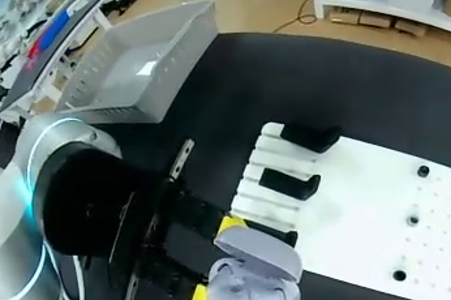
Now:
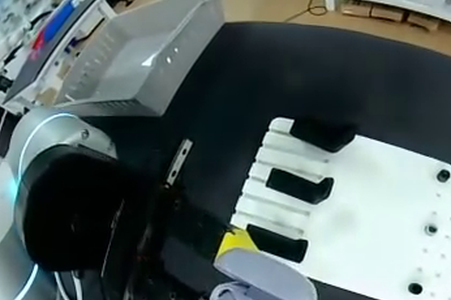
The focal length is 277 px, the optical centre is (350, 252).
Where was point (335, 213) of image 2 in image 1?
[322, 207]
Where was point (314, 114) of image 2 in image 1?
[302, 118]
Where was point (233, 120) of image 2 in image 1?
[228, 126]
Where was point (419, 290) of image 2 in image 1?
[403, 277]
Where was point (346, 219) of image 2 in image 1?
[332, 213]
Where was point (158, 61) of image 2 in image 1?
[156, 71]
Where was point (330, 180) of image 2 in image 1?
[317, 177]
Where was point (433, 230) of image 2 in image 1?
[414, 221]
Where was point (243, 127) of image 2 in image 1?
[237, 131]
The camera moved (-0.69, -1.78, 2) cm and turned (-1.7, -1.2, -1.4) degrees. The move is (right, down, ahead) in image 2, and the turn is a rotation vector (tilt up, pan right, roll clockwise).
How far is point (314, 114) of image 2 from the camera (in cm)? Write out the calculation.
Same point in image 1: (302, 118)
Lens distortion: too large to triangulate
Estimated depth: about 29.1 cm
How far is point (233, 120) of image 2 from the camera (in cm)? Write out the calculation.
Same point in image 1: (228, 126)
Lens distortion: too large to triangulate
Estimated depth: about 29.0 cm
